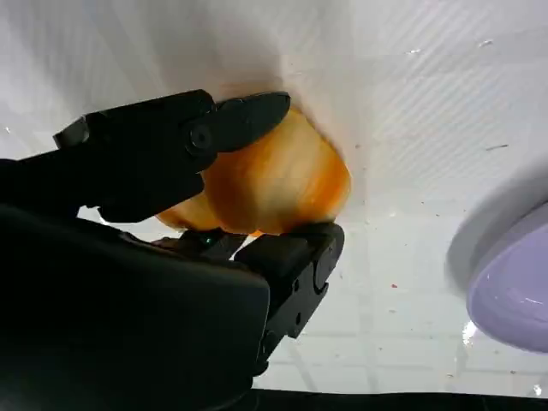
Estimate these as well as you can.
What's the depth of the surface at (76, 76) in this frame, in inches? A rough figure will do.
6
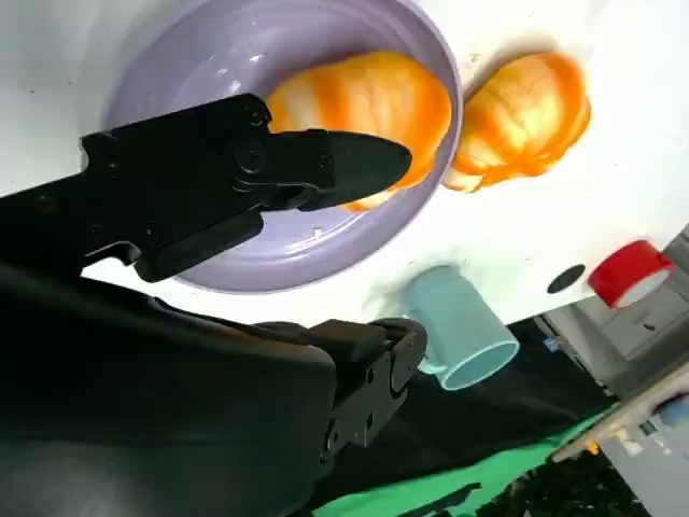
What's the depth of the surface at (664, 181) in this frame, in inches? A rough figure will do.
18
